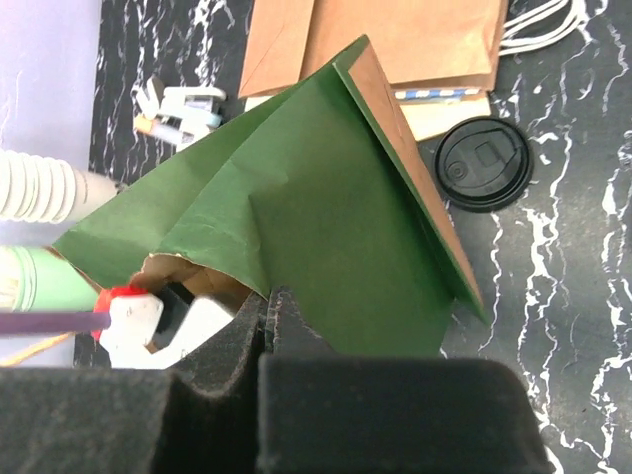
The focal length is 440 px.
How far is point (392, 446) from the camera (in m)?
0.030
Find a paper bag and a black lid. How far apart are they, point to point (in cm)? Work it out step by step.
Paper bag: pixel (434, 37), depth ~ 40.8 cm
Black lid: pixel (481, 157), depth ~ 39.9 cm
Difference across the image ~ 12.3 cm
Depth difference = 40.8 - 39.9 = 0.9 cm
Straight-line distance = sqrt(difference across the image**2 + depth difference**2) = sqrt(12.3**2 + 0.9**2) = 12.3 cm
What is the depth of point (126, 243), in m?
0.177
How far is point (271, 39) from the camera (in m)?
0.520
